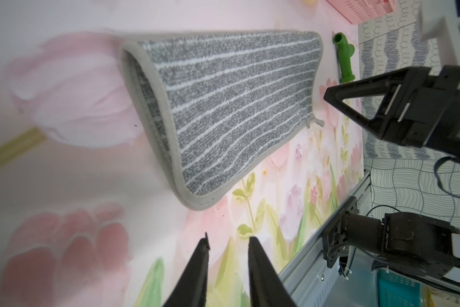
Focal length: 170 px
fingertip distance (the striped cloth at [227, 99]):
0.112 m.
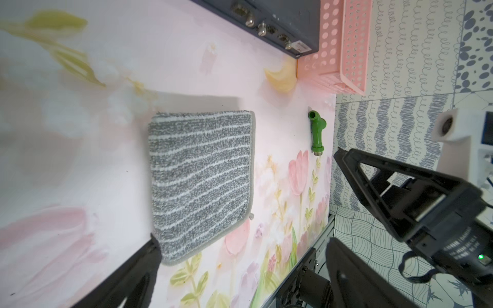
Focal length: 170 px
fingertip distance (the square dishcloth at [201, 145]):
0.102 m.
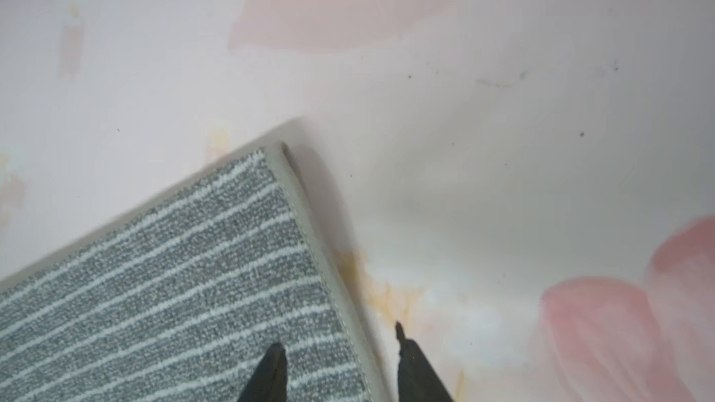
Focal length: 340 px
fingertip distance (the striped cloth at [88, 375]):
0.165 m.
